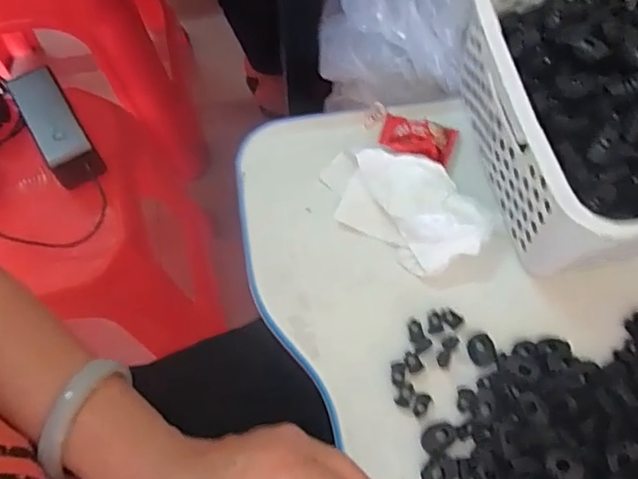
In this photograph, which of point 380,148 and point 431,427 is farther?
point 380,148

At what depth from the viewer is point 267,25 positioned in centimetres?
90.3

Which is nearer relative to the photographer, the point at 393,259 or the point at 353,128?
the point at 393,259

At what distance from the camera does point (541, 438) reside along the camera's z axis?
34.1 centimetres

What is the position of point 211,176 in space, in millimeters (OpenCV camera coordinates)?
(-217, -127, 1180)

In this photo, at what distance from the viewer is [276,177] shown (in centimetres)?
43.5

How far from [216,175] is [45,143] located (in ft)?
1.979

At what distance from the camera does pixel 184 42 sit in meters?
1.167

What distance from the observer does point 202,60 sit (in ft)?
4.443

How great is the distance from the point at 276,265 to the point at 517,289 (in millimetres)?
165

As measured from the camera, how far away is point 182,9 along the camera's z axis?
1.293m

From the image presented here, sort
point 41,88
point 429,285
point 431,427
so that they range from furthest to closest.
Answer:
point 41,88 → point 429,285 → point 431,427

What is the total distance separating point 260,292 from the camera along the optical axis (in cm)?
39.4

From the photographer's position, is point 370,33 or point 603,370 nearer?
point 603,370

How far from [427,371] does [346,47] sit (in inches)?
11.13

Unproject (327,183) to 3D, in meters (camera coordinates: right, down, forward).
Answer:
(0.006, -0.042, 0.433)

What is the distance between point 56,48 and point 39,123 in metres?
0.761

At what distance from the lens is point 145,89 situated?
0.940m

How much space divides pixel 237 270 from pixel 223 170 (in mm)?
339

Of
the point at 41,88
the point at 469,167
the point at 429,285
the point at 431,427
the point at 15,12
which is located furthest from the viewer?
the point at 15,12

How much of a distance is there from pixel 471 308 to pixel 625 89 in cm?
16.5

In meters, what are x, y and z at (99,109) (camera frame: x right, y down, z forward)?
(-0.264, -0.156, 0.703)

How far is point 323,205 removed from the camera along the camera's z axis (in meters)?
0.425
